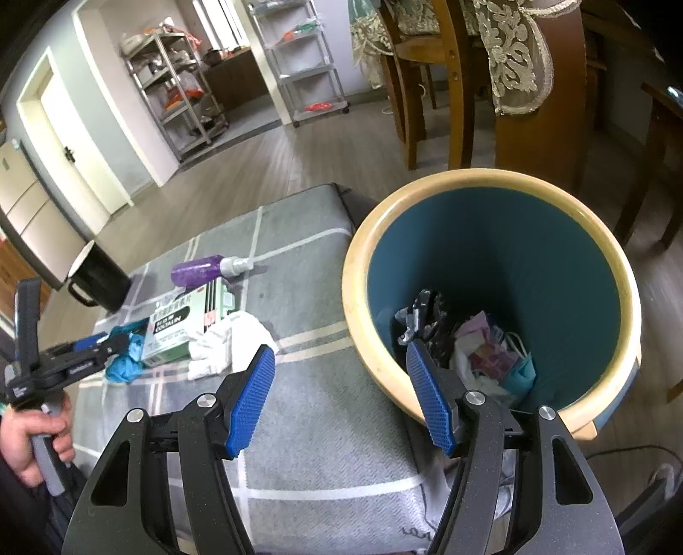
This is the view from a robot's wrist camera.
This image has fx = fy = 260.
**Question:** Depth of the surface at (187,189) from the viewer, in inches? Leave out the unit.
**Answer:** 50.7

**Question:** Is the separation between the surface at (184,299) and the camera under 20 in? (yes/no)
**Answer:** Yes

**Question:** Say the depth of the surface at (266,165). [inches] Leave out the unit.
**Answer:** 42.4

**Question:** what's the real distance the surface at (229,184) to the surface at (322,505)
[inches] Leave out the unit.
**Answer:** 48.9

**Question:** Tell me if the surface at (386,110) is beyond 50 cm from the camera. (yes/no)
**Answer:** Yes

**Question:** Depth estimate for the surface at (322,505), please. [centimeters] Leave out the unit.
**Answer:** 12.8

